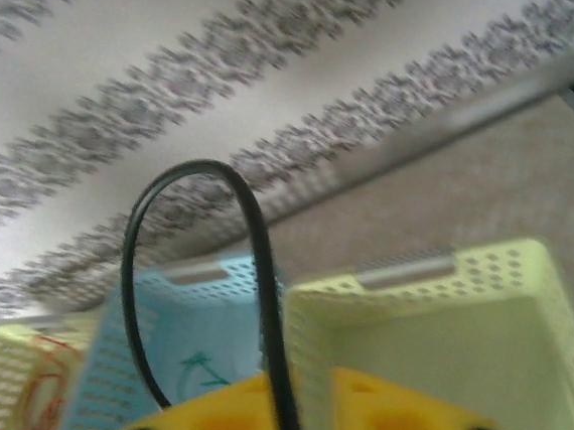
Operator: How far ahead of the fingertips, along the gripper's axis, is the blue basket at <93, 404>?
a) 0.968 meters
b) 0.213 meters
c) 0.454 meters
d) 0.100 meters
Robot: b
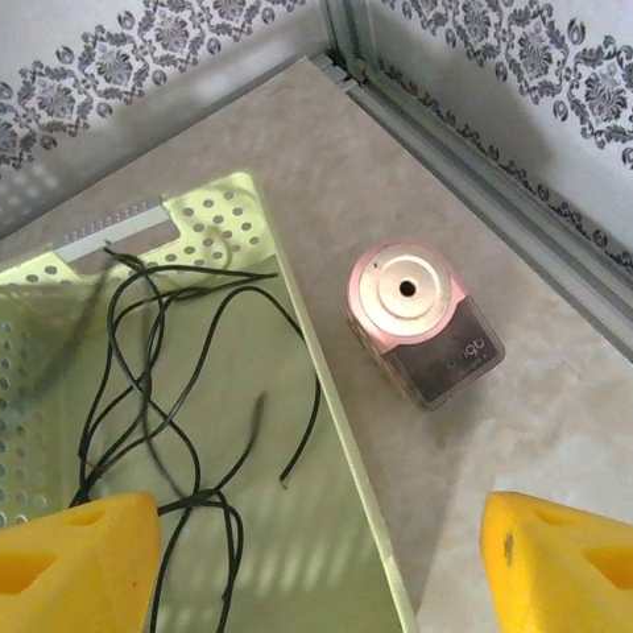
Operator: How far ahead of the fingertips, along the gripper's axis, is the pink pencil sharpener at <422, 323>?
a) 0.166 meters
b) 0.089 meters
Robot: a
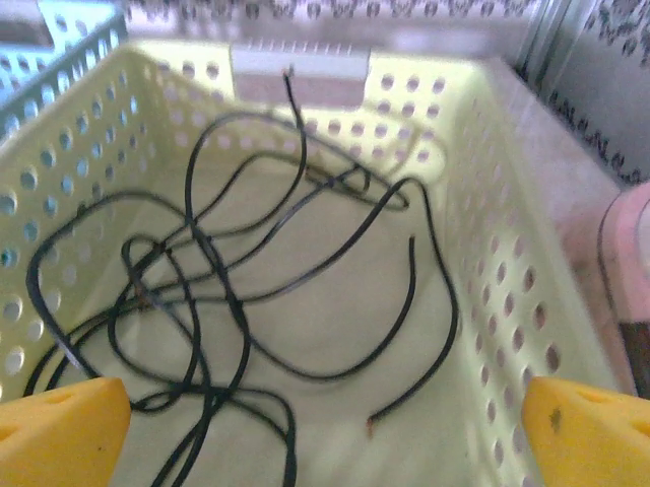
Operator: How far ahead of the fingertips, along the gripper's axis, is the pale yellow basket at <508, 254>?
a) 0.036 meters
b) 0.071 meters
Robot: b
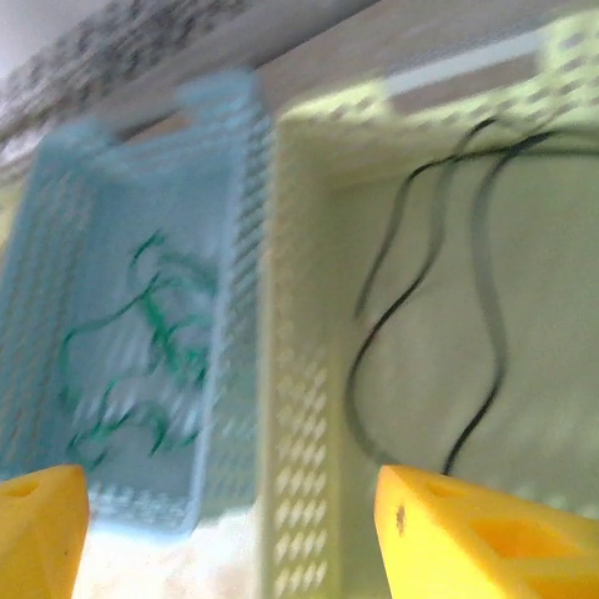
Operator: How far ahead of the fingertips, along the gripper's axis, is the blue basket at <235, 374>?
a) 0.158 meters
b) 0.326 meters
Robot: a
